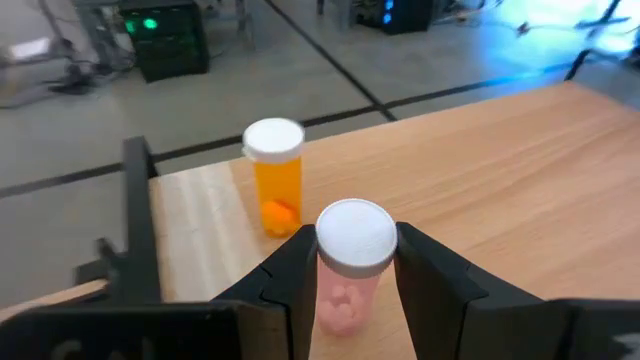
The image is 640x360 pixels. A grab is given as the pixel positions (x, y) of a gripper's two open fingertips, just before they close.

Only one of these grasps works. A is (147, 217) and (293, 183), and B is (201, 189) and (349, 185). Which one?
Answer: B

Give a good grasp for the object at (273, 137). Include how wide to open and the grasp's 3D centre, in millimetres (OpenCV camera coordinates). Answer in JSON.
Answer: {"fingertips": [[229, 198], [319, 166]], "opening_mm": 50, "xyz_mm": [-24, -1, 166]}

